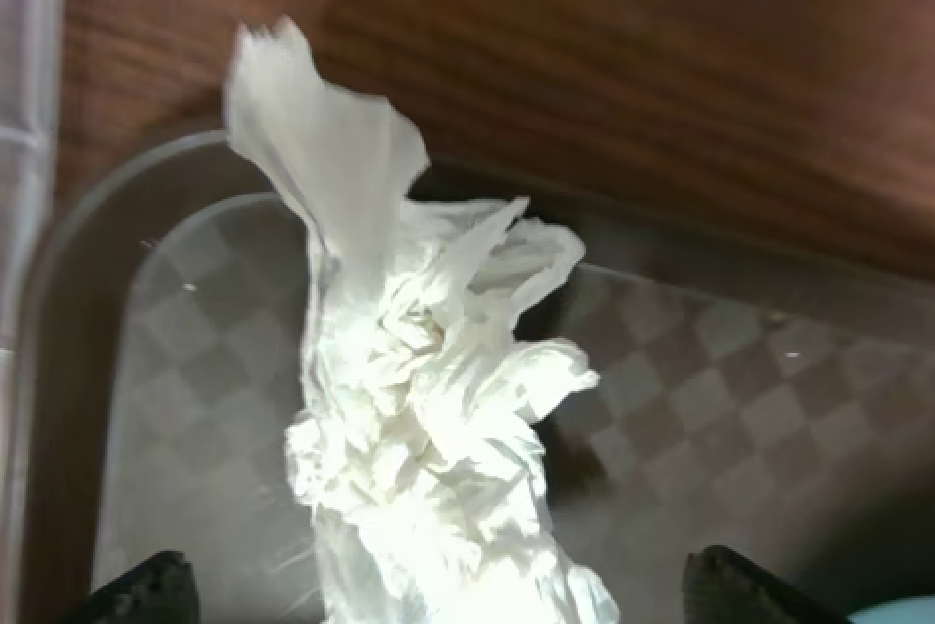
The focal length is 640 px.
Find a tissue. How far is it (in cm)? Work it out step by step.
Position in the image: (417, 474)
Edge pixels: (303, 386), (567, 339)
Size in the image = √((567 - 303)² + (386 - 339)²) = 268 px
True size ≈ 5.1 cm
Distance = focal length × true size / size in the image = 640 × 5.1 / 268 = 12.2 cm
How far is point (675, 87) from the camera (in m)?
0.130
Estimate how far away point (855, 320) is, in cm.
14.2
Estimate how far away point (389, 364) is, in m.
0.120
